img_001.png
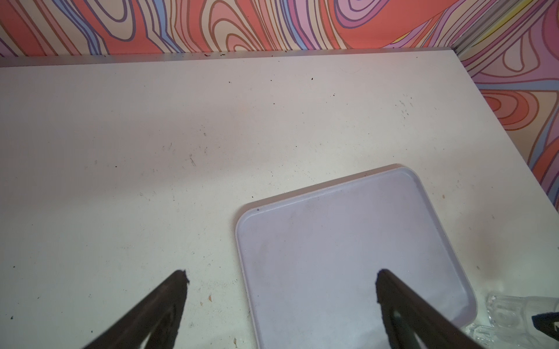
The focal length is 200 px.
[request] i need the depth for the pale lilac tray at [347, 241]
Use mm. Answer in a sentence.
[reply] The depth of the pale lilac tray at [347, 241] is 339 millimetres.
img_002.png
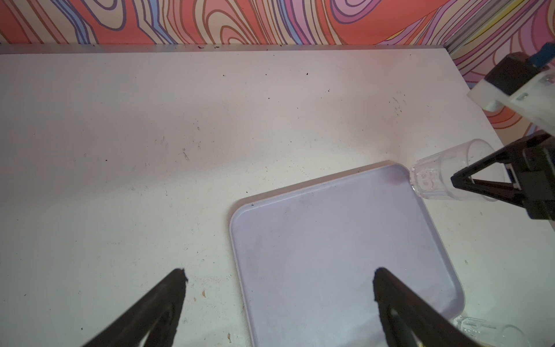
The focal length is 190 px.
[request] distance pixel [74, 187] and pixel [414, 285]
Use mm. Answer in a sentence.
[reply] The estimated distance from pixel [414, 285] to pixel [74, 187] is 559 millimetres.
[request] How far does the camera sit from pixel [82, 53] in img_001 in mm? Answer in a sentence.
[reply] The distance from the camera to pixel [82, 53] in img_001 is 364 millimetres.
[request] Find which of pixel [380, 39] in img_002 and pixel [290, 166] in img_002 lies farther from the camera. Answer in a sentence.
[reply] Between pixel [290, 166] in img_002 and pixel [380, 39] in img_002, the one that lies farther from the camera is pixel [380, 39] in img_002.
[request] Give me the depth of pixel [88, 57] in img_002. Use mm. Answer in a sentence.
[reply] The camera depth at pixel [88, 57] in img_002 is 334 millimetres.
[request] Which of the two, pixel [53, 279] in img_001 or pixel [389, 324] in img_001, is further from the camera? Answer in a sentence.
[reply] For pixel [53, 279] in img_001 versus pixel [389, 324] in img_001, the deeper object is pixel [53, 279] in img_001.
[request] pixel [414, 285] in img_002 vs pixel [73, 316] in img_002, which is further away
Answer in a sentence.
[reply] Ranking pixel [414, 285] in img_002 and pixel [73, 316] in img_002 by depth, the farther comes out as pixel [414, 285] in img_002.
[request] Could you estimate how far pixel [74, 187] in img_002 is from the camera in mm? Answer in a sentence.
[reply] Measured from the camera, pixel [74, 187] in img_002 is 273 millimetres away.
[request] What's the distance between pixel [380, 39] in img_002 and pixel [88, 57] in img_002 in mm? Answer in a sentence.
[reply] The distance of pixel [380, 39] in img_002 from pixel [88, 57] in img_002 is about 676 millimetres.
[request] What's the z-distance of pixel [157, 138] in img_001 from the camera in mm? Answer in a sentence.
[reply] Pixel [157, 138] in img_001 is at a depth of 330 millimetres.
